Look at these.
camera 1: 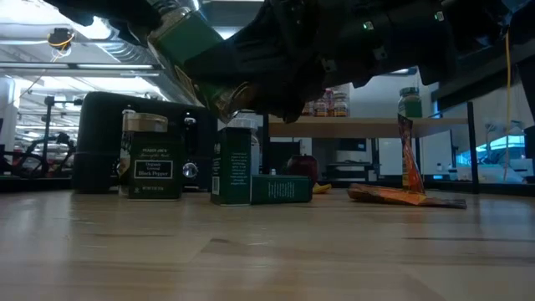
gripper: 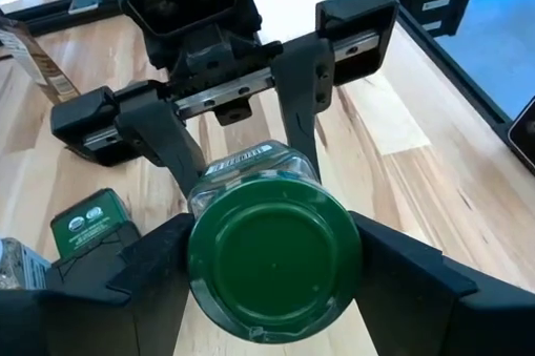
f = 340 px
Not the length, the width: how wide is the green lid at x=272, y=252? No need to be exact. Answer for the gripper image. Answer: Roughly 4 centimeters.
